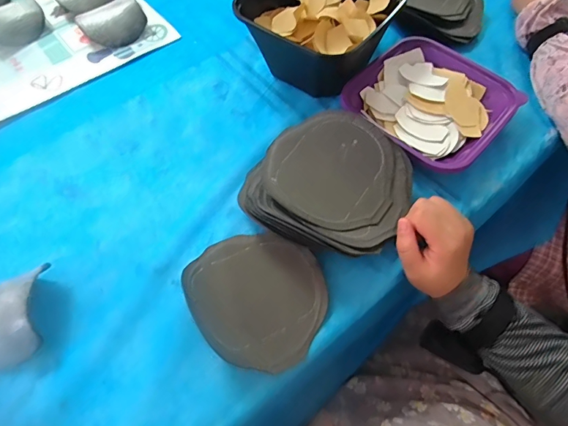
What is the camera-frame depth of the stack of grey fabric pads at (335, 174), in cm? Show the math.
Edge pixels: (268, 147), (404, 215)
Real size across the line of sight ~ 16.6 cm
Size in the image = sqrt((404 - 268)**2 + (215 - 147)**2) = 152 px
Focal length ~ 410 px
Distance from the camera = focal length * real size / size in the image = 410 * 16.6 / 152 = 44.8 cm
